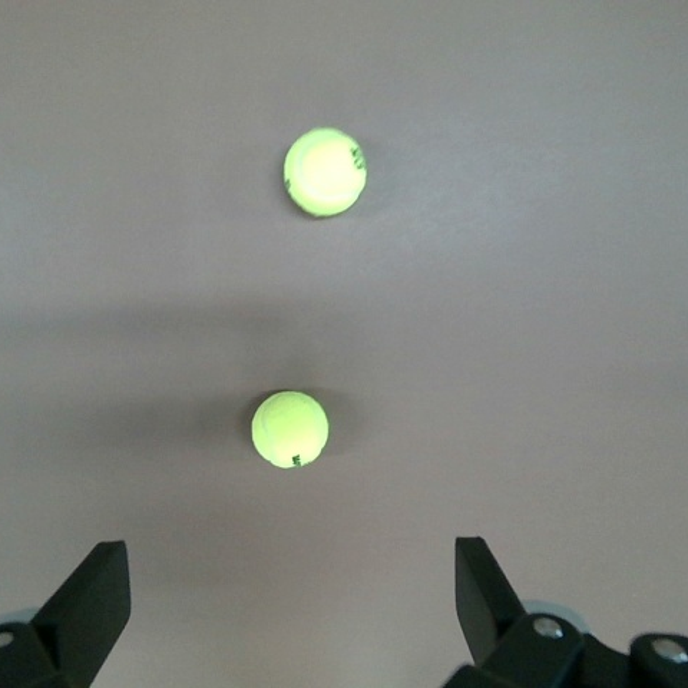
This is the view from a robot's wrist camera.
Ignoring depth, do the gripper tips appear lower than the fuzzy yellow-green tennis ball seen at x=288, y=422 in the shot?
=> Yes.
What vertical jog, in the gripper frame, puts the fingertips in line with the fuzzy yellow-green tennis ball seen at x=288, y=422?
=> 41 millimeters down.
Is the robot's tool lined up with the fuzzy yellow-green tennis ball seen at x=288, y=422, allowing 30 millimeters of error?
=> No.
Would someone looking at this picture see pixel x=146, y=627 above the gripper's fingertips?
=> No.
